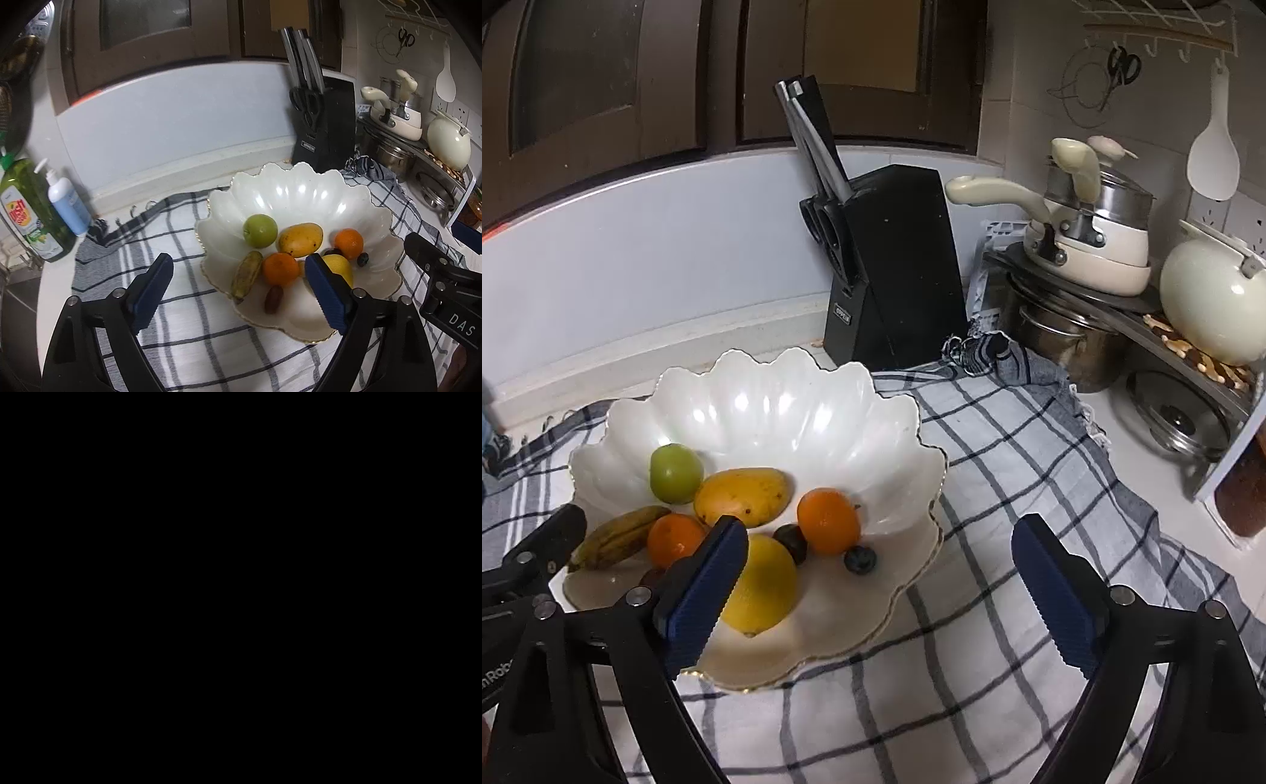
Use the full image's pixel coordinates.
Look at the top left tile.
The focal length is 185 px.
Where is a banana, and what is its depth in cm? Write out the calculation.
Pixel: (247, 273)
Opposite edges: (236, 270), (255, 281)
Size in pixels = √((255 − 236)² + (281 − 270)²) = 22 px
Physical size ≈ 2.2 cm
Depth = focal length × physical size ÷ size in pixels = 185 × 2.2 ÷ 22 = 18.5 cm
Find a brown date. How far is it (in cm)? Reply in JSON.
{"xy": [273, 299], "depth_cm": 18.3}
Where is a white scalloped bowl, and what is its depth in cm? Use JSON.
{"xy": [301, 192], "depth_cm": 31.9}
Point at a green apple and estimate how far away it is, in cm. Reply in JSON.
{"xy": [259, 231], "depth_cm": 24.2}
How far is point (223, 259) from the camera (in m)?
0.23
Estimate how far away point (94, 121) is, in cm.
24.2
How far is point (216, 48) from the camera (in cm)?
26.3
